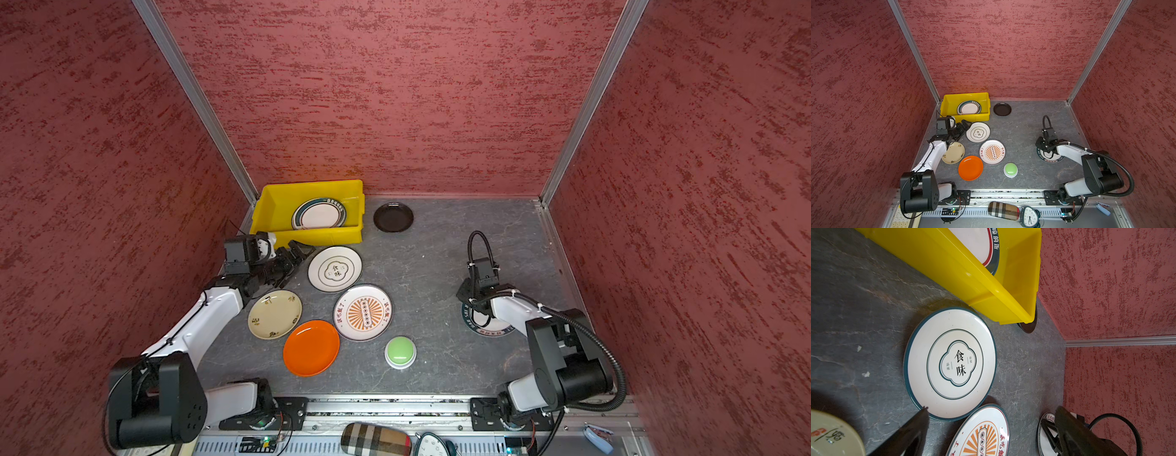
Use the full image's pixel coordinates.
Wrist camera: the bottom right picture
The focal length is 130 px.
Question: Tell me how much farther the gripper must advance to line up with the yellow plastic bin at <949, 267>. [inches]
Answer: 5.1 in

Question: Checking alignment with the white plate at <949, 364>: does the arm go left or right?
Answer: left

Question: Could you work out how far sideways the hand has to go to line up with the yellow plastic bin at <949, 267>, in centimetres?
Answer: left 5.4 cm

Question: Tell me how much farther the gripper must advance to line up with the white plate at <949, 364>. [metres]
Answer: 0.122 m

